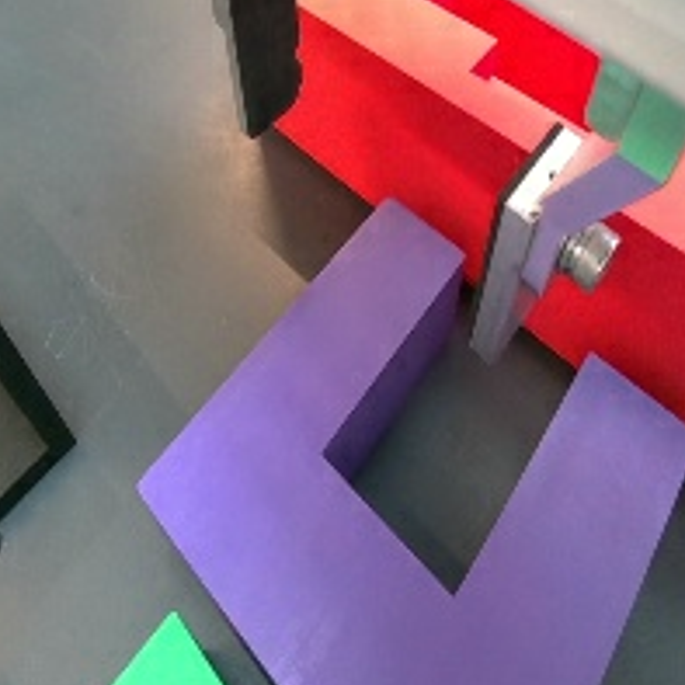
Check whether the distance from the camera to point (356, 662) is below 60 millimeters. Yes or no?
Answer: no
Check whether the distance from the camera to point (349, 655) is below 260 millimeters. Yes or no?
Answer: yes
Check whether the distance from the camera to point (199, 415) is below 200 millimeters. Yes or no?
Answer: yes
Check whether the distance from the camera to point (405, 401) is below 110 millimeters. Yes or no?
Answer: no
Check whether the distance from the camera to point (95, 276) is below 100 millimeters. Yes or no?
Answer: no
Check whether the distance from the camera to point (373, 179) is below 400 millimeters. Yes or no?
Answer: yes
